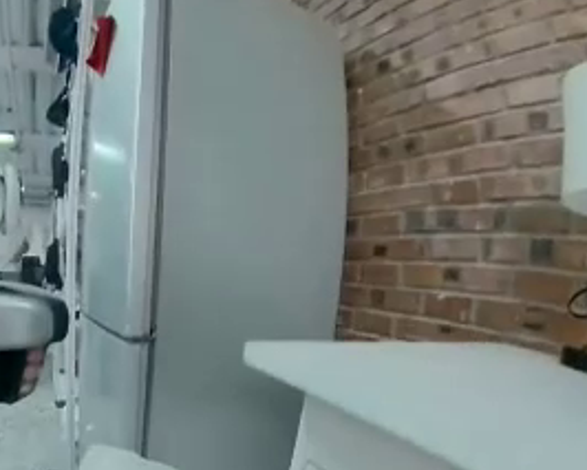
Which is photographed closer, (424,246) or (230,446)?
(230,446)

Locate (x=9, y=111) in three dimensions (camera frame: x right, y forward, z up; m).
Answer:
(-3.046, 3.086, 1.765)

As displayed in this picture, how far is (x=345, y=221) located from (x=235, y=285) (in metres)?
0.361

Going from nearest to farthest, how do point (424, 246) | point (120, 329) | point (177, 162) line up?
point (120, 329), point (177, 162), point (424, 246)

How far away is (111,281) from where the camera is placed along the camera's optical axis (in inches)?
23.06

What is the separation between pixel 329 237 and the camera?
2.846 feet

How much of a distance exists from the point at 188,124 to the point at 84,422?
0.840m

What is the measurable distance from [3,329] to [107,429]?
623mm

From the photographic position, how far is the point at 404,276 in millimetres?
835

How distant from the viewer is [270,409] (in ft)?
2.365

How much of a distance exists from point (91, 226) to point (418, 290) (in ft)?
2.614

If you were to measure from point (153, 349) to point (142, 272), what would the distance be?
0.144 meters

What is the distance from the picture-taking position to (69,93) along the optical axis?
152.4 centimetres

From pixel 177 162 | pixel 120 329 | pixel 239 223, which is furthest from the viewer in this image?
pixel 239 223

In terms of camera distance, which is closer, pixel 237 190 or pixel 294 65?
pixel 237 190

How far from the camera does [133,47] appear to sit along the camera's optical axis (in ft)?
1.974

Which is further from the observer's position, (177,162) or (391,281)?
(391,281)

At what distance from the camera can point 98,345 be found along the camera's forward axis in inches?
25.02

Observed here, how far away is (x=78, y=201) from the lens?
939 millimetres

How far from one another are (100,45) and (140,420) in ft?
2.948

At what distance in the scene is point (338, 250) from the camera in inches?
34.98

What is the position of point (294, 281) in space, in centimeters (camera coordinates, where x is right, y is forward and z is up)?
(0.4, 77.9, -10.1)

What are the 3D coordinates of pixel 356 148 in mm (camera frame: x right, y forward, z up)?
(172, 997, 229)
